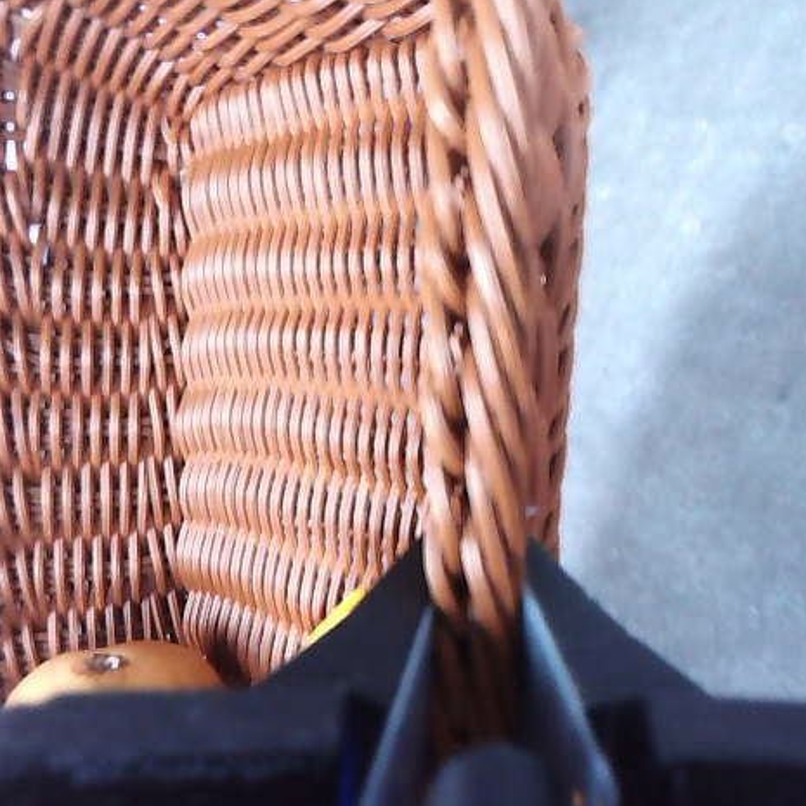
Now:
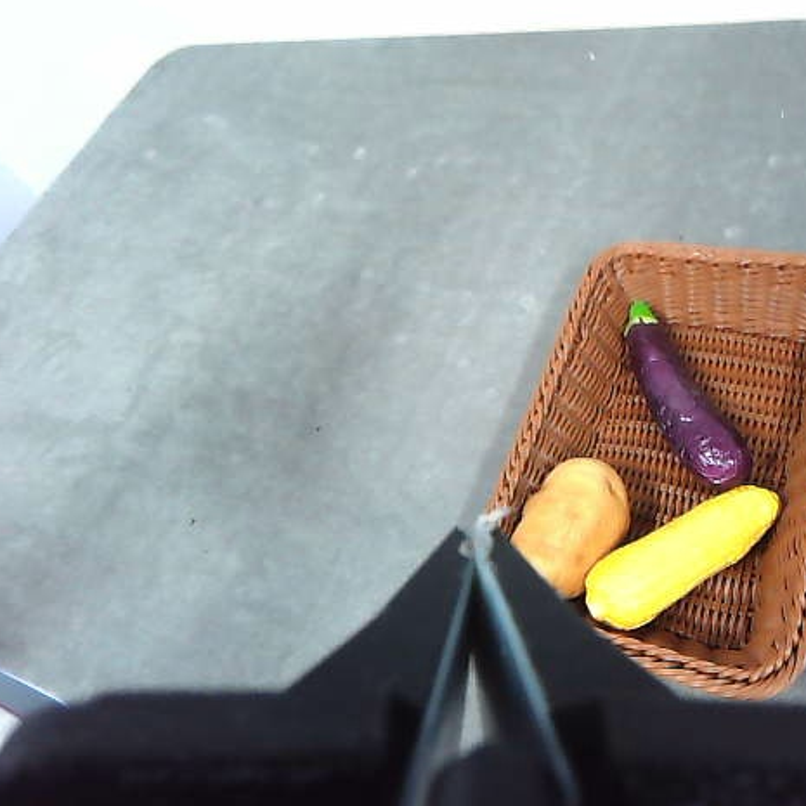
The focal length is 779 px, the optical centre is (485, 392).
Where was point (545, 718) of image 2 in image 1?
on the gripper
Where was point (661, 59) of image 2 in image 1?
out of view
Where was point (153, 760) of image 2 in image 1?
on the gripper
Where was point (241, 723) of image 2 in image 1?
on the gripper
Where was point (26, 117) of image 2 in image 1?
out of view
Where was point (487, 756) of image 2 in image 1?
on the gripper
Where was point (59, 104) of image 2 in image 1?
out of view
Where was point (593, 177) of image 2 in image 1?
out of view
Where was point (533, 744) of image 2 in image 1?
on the gripper
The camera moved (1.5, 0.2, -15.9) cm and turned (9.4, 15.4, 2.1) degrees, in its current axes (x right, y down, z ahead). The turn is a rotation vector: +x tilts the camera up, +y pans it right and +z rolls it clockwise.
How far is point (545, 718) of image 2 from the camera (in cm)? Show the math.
Match in image 1: it moves with the camera, so can't triangulate
Depth by eye ≈ 7.6 cm
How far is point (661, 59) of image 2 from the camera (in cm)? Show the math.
Match in image 1: out of view, so can't triangulate
Depth by eye ≈ 76.8 cm
